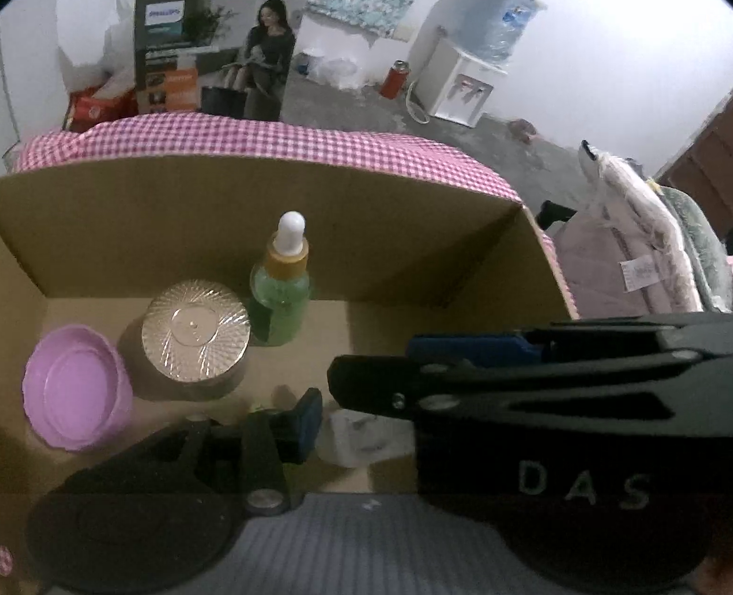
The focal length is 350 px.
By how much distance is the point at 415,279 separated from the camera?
0.236 m

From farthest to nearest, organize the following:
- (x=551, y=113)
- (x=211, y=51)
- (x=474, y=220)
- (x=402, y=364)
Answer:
(x=551, y=113)
(x=211, y=51)
(x=474, y=220)
(x=402, y=364)

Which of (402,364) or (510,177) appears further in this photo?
(510,177)

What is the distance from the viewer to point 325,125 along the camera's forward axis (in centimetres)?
117.3

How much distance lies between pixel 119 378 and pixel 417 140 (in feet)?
1.356

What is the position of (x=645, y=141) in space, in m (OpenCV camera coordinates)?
(2.014, -1.179, 1.772)

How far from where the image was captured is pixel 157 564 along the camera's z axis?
3.5 centimetres

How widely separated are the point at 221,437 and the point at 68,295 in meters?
0.191

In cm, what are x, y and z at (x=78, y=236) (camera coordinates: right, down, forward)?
(-15.9, -3.6, 14.4)

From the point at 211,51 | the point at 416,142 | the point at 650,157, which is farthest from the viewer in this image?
the point at 650,157

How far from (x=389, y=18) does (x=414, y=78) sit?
35.0 centimetres

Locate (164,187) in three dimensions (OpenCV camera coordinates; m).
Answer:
(-0.094, -0.052, 0.139)

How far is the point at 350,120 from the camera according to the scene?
1236 millimetres

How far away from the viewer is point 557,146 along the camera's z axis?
1.887 m

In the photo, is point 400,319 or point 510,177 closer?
point 400,319

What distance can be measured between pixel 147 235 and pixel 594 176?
699 millimetres

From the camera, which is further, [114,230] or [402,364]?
[114,230]

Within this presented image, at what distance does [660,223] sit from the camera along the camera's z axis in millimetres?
418

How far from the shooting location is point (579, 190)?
1660 millimetres

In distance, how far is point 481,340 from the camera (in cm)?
13.3

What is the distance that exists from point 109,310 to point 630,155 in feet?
9.648

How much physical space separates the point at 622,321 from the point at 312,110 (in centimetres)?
135.4

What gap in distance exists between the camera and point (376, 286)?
240 mm
